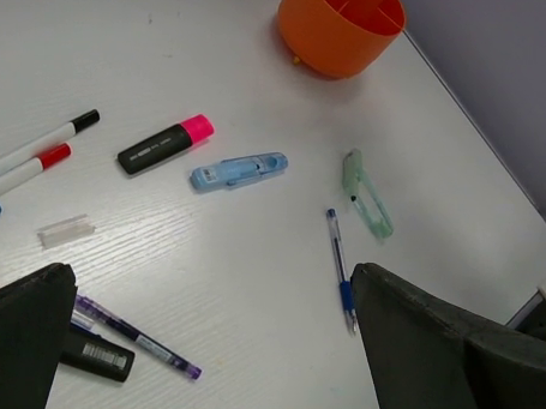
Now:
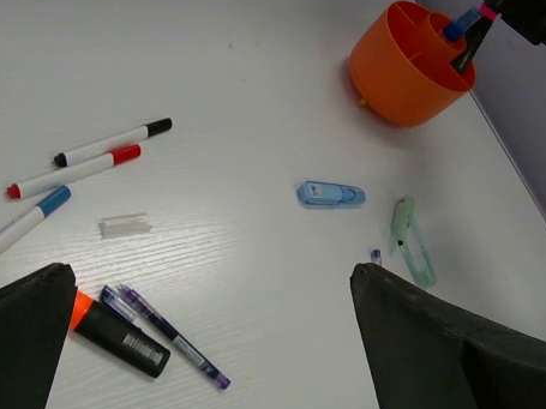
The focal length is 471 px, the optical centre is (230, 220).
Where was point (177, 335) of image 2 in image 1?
[138, 334]
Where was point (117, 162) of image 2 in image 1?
[46, 166]
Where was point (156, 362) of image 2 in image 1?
[121, 367]
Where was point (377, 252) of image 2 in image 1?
[332, 211]
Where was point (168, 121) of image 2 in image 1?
[95, 113]
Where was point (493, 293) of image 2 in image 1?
[450, 231]
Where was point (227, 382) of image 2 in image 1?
[198, 371]
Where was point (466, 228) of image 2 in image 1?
[416, 171]
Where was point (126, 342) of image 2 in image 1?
[86, 352]
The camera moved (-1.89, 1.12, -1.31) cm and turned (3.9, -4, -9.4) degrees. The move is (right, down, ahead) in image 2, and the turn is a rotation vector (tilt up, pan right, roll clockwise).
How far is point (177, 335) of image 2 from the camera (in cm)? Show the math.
In image 1: (138, 334)
Lens distortion: small
With the camera's turn undone = (138, 334) rotated by (-3.9, 4, 9.4) degrees = (150, 353)
Shift in x = 150 - 177 = -27 px
Pixels from centre = 150 - 230 = -80 px
Depth = (focal length × move right - pixels from centre × move ahead) / shift = (471 × (-1.89) - (-80) × (-1.31)) / (-27) = (-890.19 - 104.8) / (-27) = -994.99 / (-27) = 36.9 cm
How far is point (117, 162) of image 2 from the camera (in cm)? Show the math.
In image 1: (46, 166)
Lens distortion: small
With the camera's turn undone = (46, 166) rotated by (-3.9, 4, 9.4) degrees = (92, 173)
Shift in x = 92 - 117 = -25 px
Pixels from centre = 92 - 230 = -138 px
Depth = (focal length × move right - pixels from centre × move ahead) / shift = (471 × (-1.89) - (-138) × (-1.31)) / (-25) = (-890.19 - 180.78) / (-25) = -1070.97 / (-25) = 42.8 cm
